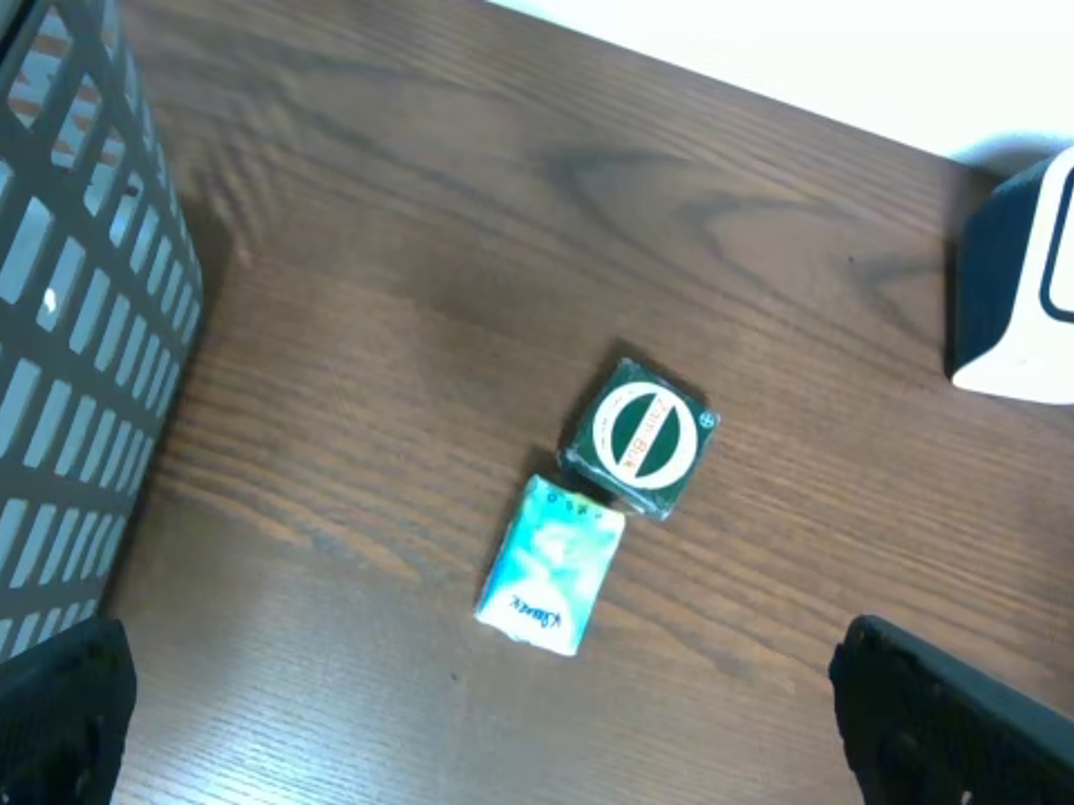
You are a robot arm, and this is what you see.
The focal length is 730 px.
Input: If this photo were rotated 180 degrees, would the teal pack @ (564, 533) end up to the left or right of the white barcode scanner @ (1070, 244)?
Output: right
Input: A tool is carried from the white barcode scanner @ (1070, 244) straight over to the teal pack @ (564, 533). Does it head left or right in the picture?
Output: left
